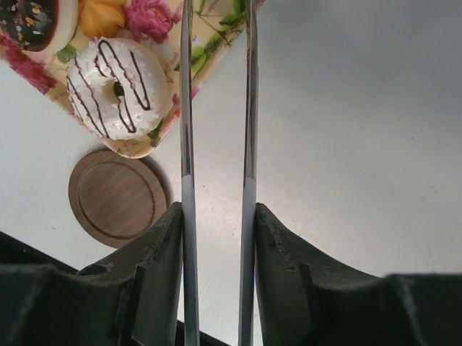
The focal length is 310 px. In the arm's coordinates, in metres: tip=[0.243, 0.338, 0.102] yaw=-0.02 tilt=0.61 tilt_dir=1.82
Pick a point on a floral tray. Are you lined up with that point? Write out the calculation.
Floral tray: pixel (154, 18)
Spot straight below the gripper: (243, 160)
Gap right in the image ≈ -0.063 m
Gap up in the image ≈ 0.099 m
Image right, in the arm's axes = (cos(yaw), sin(yaw)) = (cos(-0.02), sin(-0.02)) = (1.000, -0.020)
Image up, in the arm's axes = (-sin(yaw), cos(yaw)) = (0.020, 1.000)
Move = gap right × image right + gap up × image up = -0.063 × (1.000, -0.020) + 0.099 × (0.020, 1.000) = (-0.061, 0.100) m
New position = tip + move = (0.243, 0.338) + (-0.061, 0.100) = (0.182, 0.438) m
Length of the move = √((-0.061)² + 0.100²) = 0.117 m
Lined up (within 0.02 m)? 0.117 ≥ 0.02, so no
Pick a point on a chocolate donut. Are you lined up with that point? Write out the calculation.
Chocolate donut: pixel (37, 21)
Spot straight below the gripper: (243, 160)
Gap right in the image ≈ -0.123 m
Gap up in the image ≈ 0.093 m
Image right, in the arm's axes = (cos(yaw), sin(yaw)) = (cos(-0.02), sin(-0.02)) = (1.000, -0.020)
Image up, in the arm's axes = (-sin(yaw), cos(yaw)) = (0.020, 1.000)
Move = gap right × image right + gap up × image up = -0.123 × (1.000, -0.020) + 0.093 × (0.020, 1.000) = (-0.121, 0.095) m
New position = tip + move = (0.243, 0.338) + (-0.121, 0.095) = (0.122, 0.433) m
Length of the move = √((-0.121)² + 0.095²) = 0.154 m
Lined up (within 0.02 m)? 0.154 ≥ 0.02, so no
